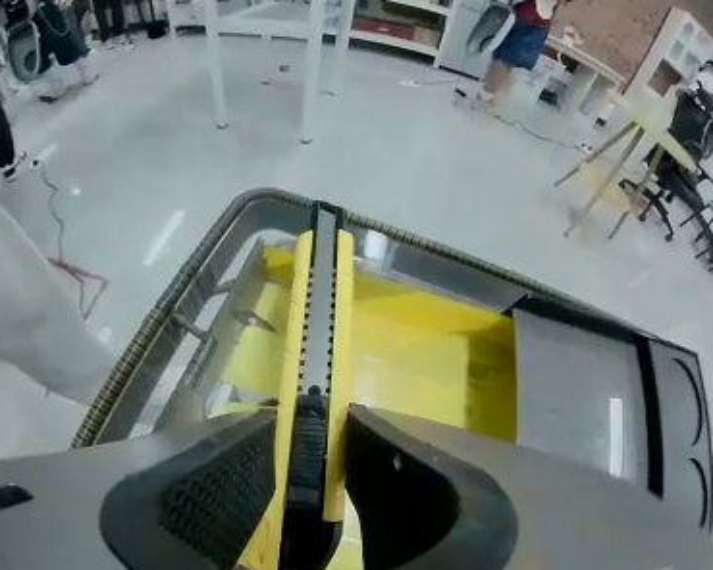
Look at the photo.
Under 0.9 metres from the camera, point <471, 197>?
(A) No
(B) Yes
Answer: (A) No
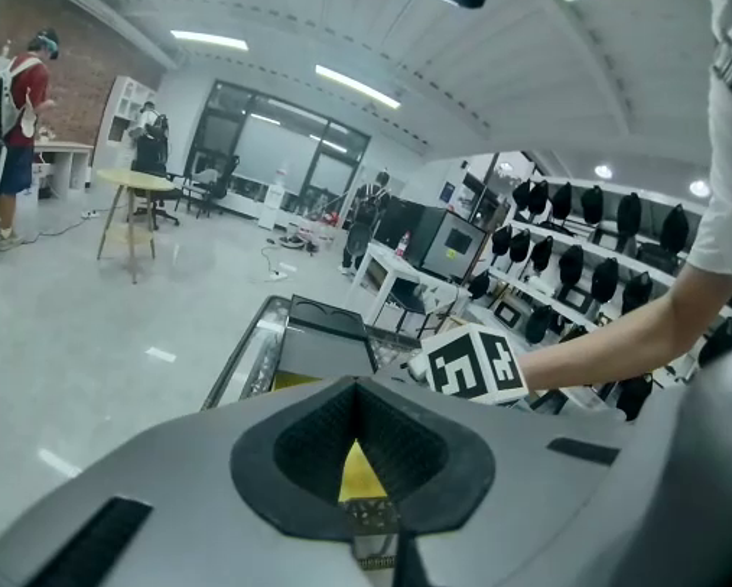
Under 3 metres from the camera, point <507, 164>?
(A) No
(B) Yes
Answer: (A) No
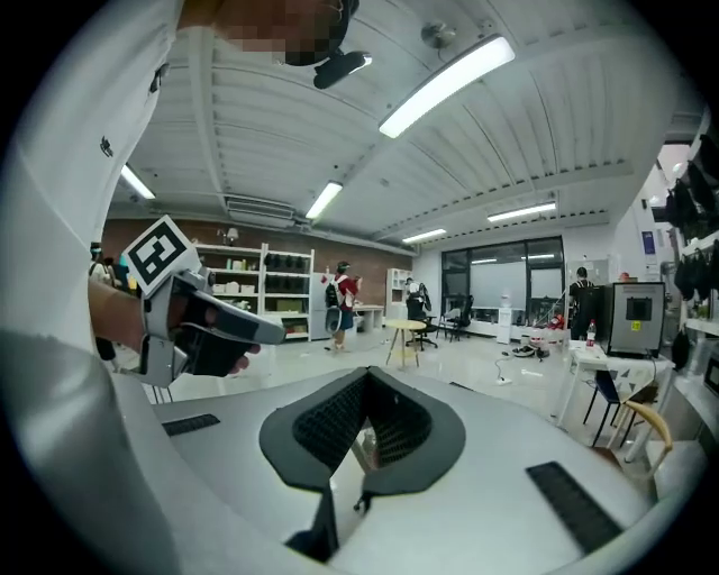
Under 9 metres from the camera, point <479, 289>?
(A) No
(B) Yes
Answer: (B) Yes
